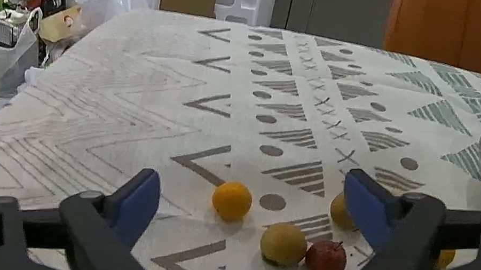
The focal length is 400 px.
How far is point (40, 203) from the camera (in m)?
0.219
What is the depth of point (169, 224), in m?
0.231
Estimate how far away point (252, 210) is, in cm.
26.0
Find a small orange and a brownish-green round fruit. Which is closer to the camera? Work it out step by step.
Small orange: pixel (232, 198), depth ≈ 24.3 cm
Brownish-green round fruit: pixel (283, 241), depth ≈ 21.7 cm
Compare the depths: 21.7 < 24.3
Answer: brownish-green round fruit
